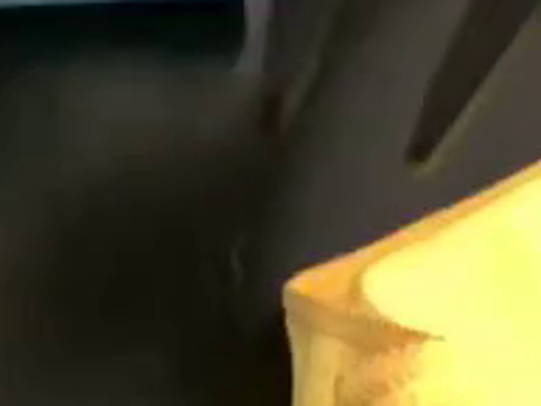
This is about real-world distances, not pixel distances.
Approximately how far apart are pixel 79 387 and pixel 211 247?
0.155 ft

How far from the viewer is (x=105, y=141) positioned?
0.210 m

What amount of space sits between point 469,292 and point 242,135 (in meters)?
0.068

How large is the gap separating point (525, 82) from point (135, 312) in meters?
0.168

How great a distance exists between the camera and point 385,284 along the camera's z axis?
207 millimetres

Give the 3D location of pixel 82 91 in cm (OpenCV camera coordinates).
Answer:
(-4.3, -2.5, 21.6)

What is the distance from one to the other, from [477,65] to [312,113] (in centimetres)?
9.5

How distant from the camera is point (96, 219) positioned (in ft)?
0.643

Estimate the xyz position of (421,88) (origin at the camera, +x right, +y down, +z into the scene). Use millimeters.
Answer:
(45, -33, 272)

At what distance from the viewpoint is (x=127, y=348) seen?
0.181 metres

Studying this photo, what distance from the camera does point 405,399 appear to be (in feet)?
0.334

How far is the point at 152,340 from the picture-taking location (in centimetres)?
18.4

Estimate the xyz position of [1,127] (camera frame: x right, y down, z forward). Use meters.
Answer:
(-0.057, -0.015, 0.201)

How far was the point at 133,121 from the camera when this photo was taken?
0.712ft

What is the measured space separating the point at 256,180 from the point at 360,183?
30mm

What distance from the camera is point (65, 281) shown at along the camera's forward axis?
184 millimetres

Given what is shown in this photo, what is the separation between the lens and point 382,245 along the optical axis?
22.3cm

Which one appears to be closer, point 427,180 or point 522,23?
point 522,23

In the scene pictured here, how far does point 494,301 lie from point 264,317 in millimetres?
59
